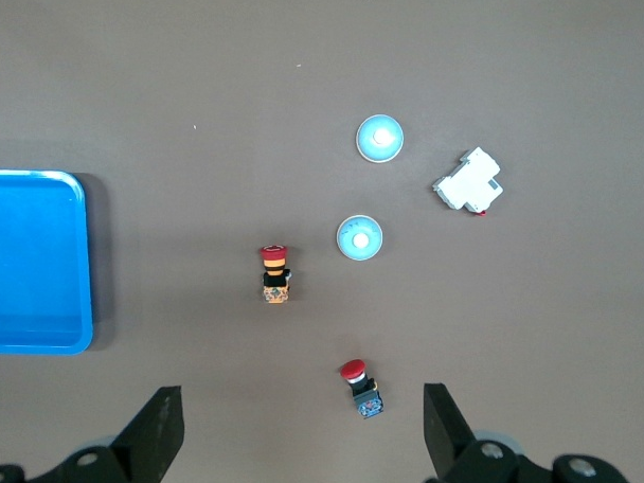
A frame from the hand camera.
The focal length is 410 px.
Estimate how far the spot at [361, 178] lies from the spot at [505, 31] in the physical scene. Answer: 27.4 cm
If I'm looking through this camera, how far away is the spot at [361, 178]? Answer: 57.6 cm
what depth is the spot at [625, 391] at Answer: 59.8 cm
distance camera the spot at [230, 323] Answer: 61.0 cm
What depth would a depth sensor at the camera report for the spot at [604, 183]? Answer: 56.1 cm
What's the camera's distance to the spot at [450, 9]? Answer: 54.1 cm
